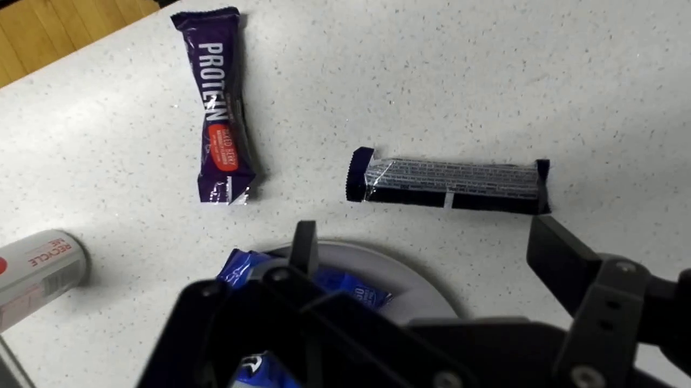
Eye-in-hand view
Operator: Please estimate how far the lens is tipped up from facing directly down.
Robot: 14 deg
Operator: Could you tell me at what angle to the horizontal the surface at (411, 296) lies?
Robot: 15 deg
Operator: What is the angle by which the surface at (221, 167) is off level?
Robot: 10 deg
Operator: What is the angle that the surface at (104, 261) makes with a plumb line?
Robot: 90 deg
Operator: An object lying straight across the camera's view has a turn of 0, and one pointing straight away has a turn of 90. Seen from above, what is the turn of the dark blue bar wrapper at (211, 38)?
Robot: 85 deg
